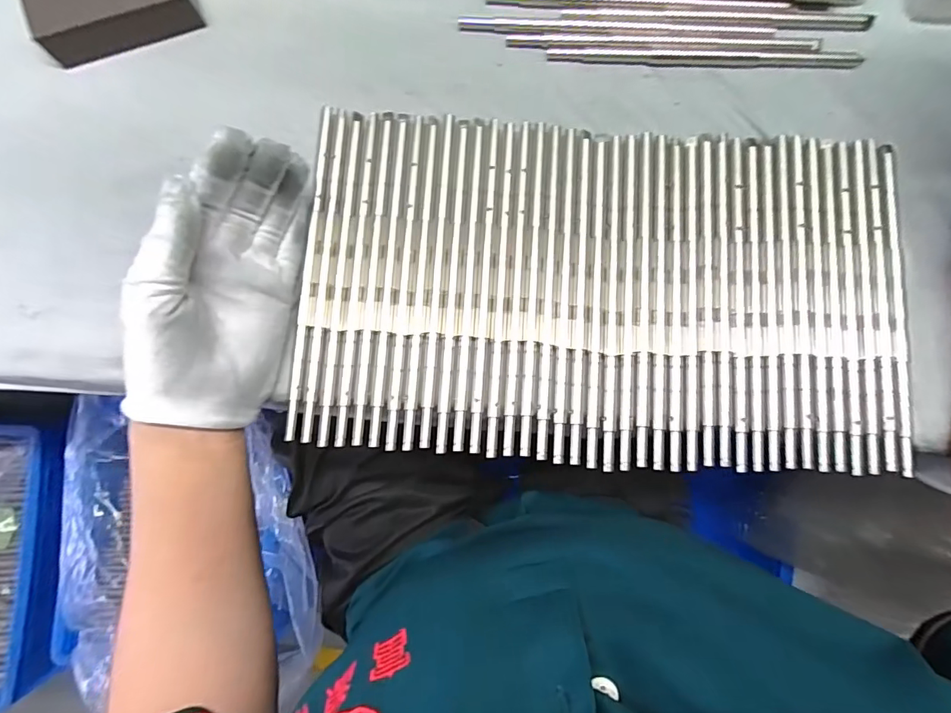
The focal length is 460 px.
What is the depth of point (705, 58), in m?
0.31
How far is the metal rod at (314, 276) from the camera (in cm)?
28.5
